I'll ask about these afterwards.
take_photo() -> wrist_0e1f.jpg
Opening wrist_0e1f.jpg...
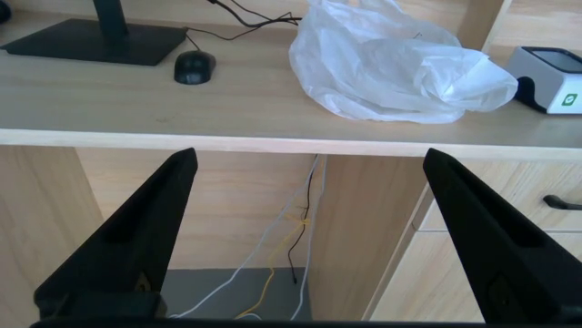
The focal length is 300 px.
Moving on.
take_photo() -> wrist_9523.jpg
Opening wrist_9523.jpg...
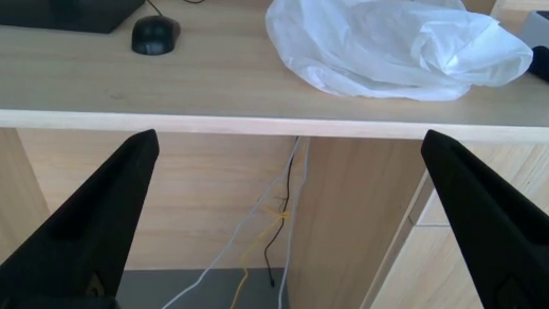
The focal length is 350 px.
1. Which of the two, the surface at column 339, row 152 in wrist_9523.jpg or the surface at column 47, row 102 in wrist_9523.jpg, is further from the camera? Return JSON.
{"answer": "surface at column 339, row 152 in wrist_9523.jpg"}
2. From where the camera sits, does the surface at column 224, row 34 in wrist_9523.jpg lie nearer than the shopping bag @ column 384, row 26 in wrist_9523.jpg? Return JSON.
{"answer": false}
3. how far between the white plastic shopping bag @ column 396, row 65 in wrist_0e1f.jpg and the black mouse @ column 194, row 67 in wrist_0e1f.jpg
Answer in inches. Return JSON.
{"answer_in": 10.8}
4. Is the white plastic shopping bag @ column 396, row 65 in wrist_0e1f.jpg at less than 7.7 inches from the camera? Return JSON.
{"answer": false}
